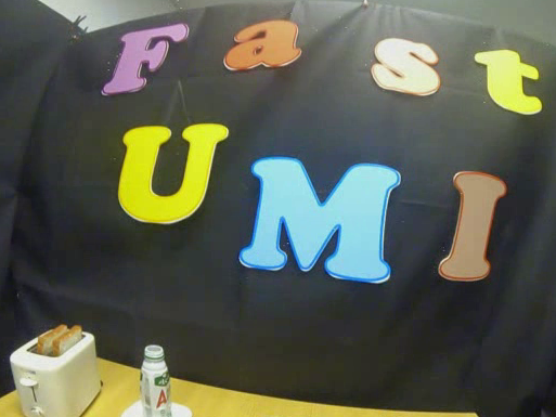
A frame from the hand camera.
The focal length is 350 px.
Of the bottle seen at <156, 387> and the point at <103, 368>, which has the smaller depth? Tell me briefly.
I'd say the bottle seen at <156, 387>.
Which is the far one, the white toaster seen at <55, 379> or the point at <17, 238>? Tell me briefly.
The point at <17, 238> is more distant.
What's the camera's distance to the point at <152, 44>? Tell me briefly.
Roughly 40.9 in from the viewpoint.
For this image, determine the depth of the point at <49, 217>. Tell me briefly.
Maybe 39.8 in.
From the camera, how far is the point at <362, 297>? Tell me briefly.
The point at <362, 297> sits about 30.8 in away.
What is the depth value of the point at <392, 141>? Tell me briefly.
It's 32.6 in away.
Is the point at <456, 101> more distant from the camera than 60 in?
no
